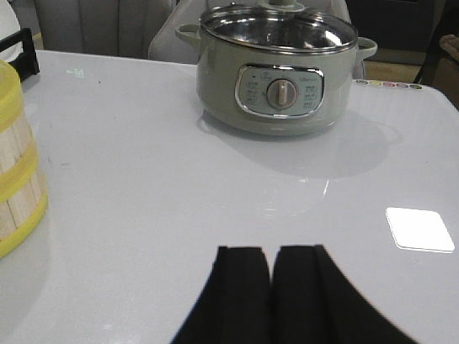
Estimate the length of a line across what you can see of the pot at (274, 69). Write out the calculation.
Actual size ≈ 18.1 cm
Edges: (271, 133), (278, 9)
Size in the image = √((278 − 271)² + (133 − 9)²) = 124 px
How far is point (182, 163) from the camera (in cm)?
54.4
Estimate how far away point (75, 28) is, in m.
1.47
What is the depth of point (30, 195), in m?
0.41
